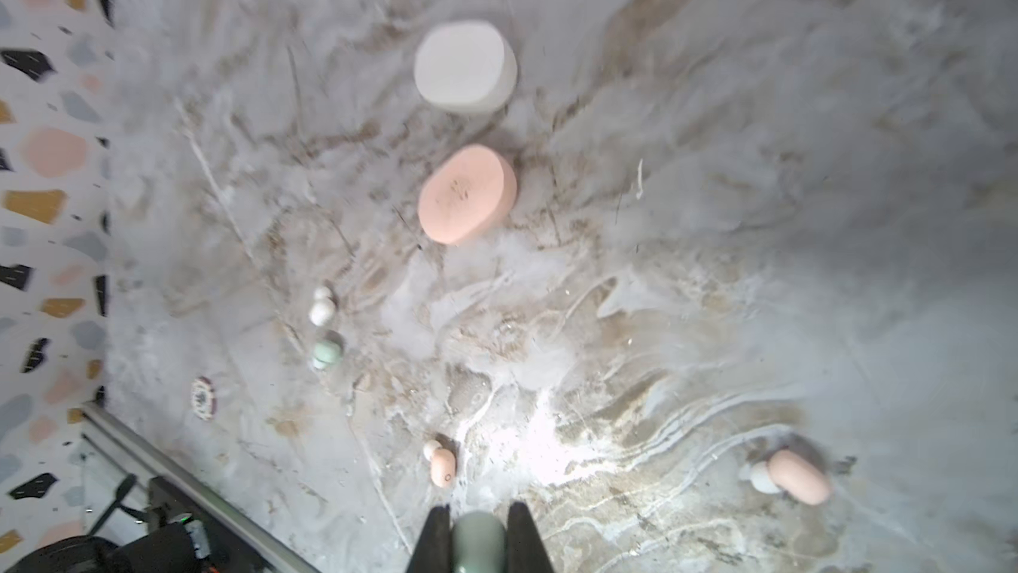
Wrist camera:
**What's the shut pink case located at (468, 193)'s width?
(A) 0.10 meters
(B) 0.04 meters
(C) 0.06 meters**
(C) 0.06 meters

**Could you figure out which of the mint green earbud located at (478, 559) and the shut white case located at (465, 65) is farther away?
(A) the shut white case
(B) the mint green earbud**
(A) the shut white case

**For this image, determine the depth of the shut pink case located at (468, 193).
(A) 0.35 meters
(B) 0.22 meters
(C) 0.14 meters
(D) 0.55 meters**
(B) 0.22 meters

